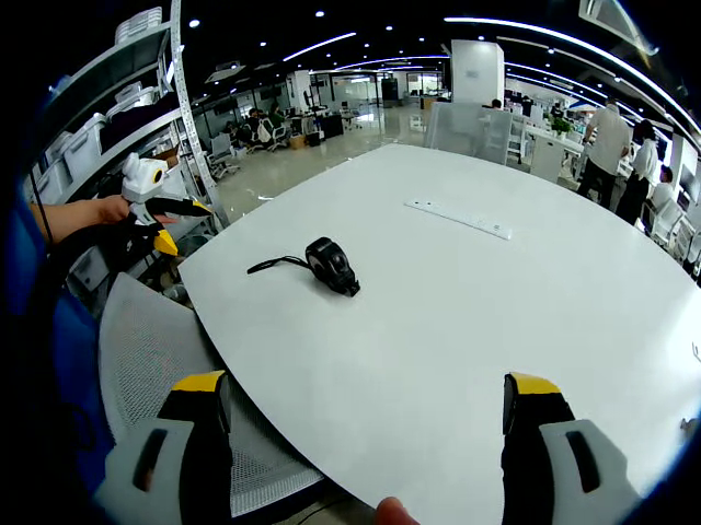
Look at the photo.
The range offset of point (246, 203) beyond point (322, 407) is 2452 millimeters.
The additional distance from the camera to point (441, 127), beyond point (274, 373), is 675 millimeters.
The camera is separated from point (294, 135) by 4539 millimeters.
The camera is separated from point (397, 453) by 216 millimeters.
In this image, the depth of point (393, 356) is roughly 318 millimeters.
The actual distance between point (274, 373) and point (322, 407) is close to 94 millimeters.
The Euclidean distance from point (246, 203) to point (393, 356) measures 3016 millimeters.
